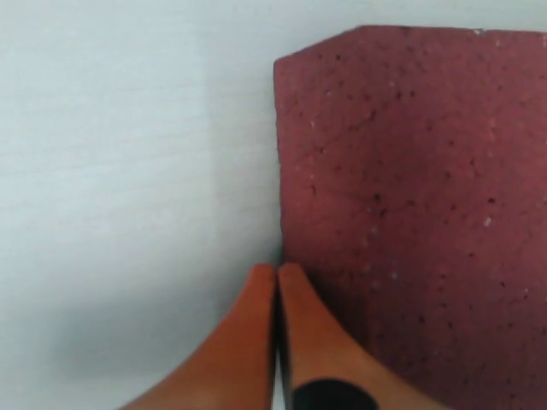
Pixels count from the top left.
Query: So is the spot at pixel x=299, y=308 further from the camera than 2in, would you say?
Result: yes
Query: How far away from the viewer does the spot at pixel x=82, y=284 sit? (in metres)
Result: 0.119m or so.
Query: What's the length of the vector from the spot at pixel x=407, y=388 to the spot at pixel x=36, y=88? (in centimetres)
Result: I'd say 10.7cm.
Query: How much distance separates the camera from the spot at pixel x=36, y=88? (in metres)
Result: The spot at pixel x=36, y=88 sits about 0.109m away.
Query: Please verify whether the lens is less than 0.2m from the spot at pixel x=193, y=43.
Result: yes
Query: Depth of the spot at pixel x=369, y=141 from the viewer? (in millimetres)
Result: About 91mm.
